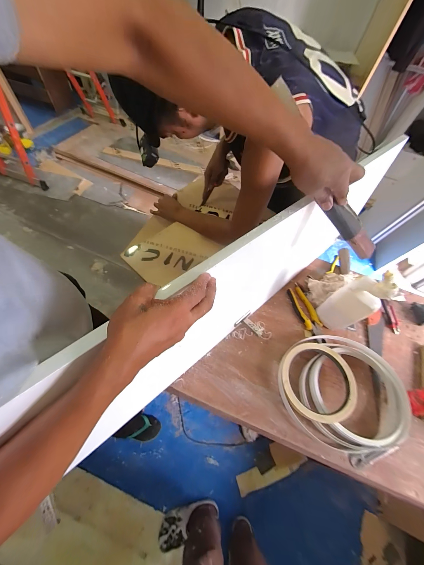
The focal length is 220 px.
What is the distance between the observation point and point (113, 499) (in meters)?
0.97

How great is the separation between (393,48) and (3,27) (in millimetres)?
2328

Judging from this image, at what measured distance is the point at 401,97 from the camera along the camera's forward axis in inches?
67.26

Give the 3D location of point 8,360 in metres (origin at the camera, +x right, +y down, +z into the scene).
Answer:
(-0.208, 0.080, 0.220)

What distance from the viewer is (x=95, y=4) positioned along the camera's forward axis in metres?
0.17

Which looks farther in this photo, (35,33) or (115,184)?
(115,184)

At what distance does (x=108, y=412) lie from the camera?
498 millimetres

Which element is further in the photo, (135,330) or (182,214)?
(182,214)

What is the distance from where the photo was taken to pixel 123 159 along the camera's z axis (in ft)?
7.11

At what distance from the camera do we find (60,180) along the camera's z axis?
6.630 ft

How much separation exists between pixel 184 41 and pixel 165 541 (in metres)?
1.46

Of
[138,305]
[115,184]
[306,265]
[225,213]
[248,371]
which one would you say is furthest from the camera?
[115,184]

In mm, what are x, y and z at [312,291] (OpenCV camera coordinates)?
(327, 31, 703)

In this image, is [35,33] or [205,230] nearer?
[35,33]

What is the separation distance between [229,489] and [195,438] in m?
0.27

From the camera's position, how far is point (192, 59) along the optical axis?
226 mm

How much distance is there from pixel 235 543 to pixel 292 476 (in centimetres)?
42.3

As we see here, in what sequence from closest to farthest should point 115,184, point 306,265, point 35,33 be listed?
1. point 35,33
2. point 306,265
3. point 115,184

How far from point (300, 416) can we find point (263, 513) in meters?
0.82

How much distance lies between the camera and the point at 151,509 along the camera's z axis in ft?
3.21

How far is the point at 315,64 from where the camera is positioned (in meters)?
0.49

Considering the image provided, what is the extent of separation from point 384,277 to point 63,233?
2.09m

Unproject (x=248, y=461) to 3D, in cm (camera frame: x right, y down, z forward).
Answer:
(18.5, 91.7, 110.1)
